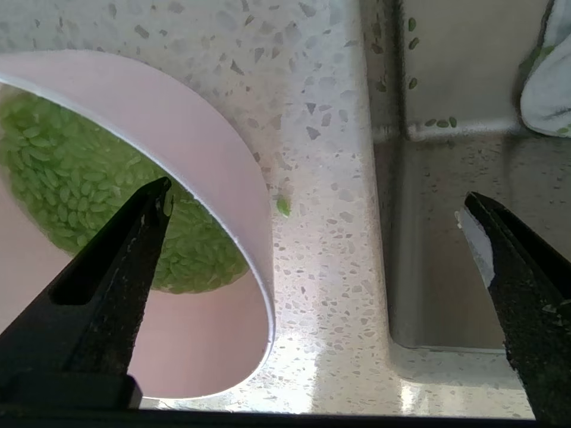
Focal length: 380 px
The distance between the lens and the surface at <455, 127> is 31.5 centimetres.
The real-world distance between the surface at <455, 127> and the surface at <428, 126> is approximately 2.1 centimetres.
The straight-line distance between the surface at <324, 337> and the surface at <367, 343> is 2.0 centimetres.
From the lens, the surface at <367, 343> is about 18.1 centimetres away.
